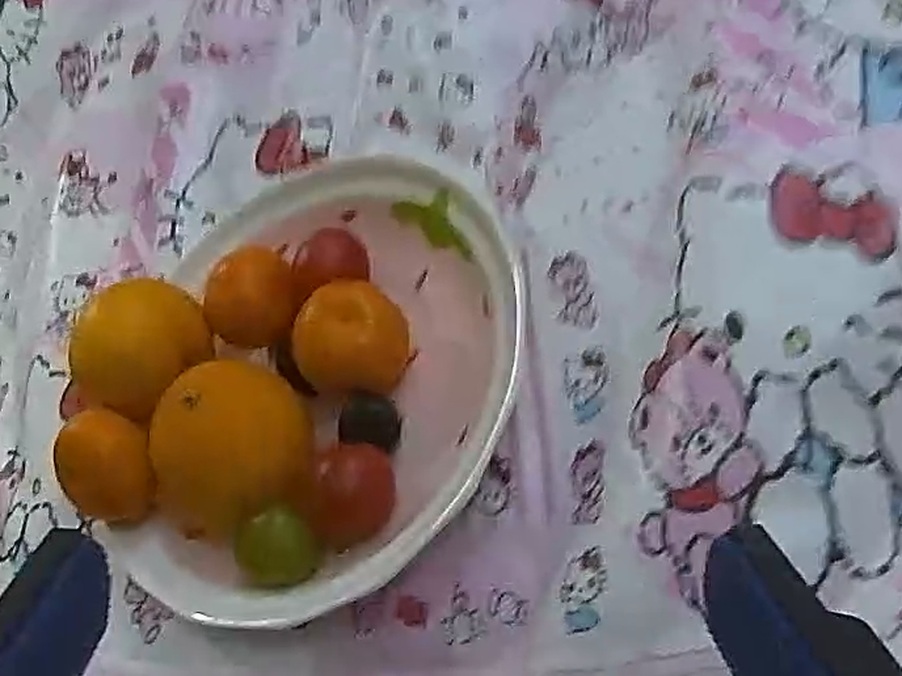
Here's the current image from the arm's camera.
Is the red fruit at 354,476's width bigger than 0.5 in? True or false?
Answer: true
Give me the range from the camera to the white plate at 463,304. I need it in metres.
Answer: The camera is 0.297 m from the white plate at 463,304.
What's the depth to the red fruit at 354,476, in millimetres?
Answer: It's about 263 mm away.
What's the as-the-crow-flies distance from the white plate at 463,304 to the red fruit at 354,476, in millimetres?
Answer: About 76 mm apart.
